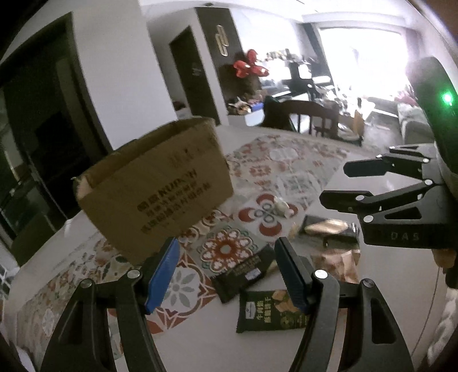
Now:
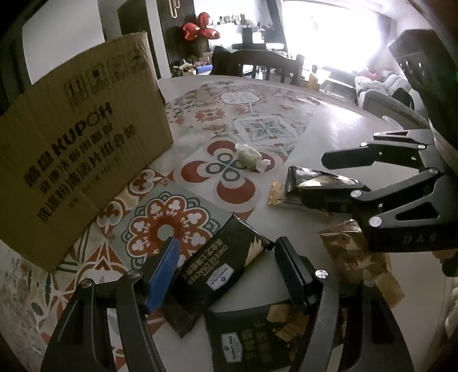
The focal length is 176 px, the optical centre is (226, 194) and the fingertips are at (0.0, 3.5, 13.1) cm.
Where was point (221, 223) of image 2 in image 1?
[258, 247]
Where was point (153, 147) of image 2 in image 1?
[220, 196]
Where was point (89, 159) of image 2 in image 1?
[180, 200]
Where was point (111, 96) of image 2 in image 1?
[195, 165]
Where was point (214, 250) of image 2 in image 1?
[253, 260]
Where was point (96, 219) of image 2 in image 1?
[177, 237]
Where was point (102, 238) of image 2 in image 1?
[182, 249]
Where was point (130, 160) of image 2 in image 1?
[204, 202]
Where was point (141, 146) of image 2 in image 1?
[213, 195]
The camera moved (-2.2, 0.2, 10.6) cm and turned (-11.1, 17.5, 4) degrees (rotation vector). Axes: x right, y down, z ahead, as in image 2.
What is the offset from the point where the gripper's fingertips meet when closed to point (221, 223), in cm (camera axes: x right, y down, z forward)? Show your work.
Same point in image 1: (258, 247)
Lens distortion: too large to triangulate
Depth: about 14.0 cm
Right of the camera = (x - centre x) * depth / focal length = (221 - 226) * 14.0 / 176 = -0.4 cm
Down from the camera = (y - centre y) * depth / focal length = (223 - 194) * 14.0 / 176 = 2.3 cm
From the fingertips = (right, down, depth) - fingertips = (-0.4, 2.3, 14.0) - (0.0, 3.5, 13.1) = (-0.4, -1.2, 0.9) cm
Between the fingers? maybe
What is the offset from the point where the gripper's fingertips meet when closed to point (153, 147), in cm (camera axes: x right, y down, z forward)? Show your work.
Same point in image 1: (220, 196)
Lens distortion: too large to triangulate
Depth: about 18.8 cm
Right of the camera: about -8.6 cm
Down from the camera: about -5.5 cm
From the fingertips = (right, down, depth) - fingertips = (-8.6, -5.5, 18.8) - (0.0, 3.5, 13.1) = (-8.6, -9.0, 5.7) cm
Between the fingers? no
